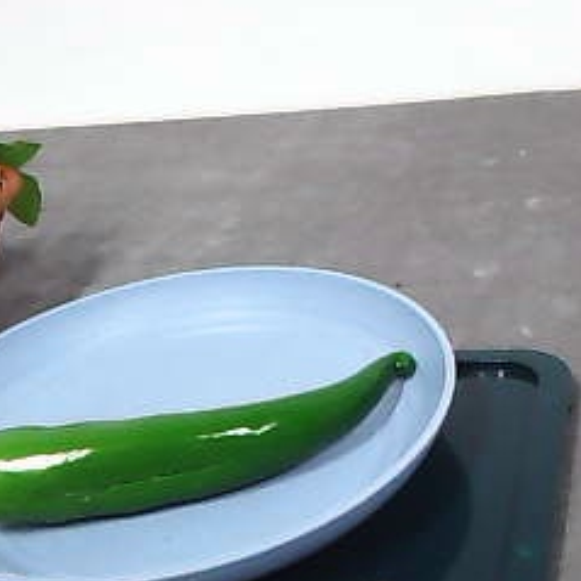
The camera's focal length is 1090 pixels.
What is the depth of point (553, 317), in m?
0.461
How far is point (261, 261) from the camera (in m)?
0.554
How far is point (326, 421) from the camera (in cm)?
37.4
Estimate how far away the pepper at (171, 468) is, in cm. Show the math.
True span ~ 3.0 cm
Endpoints: (161, 414), (178, 502)
Span in pixels = sqrt((178 - 161)**2 + (502 - 414)**2) = 90 px
Distance from the camera = focal length * true span / span in pixels = 1090 * 3.0 / 90 = 36.3 cm
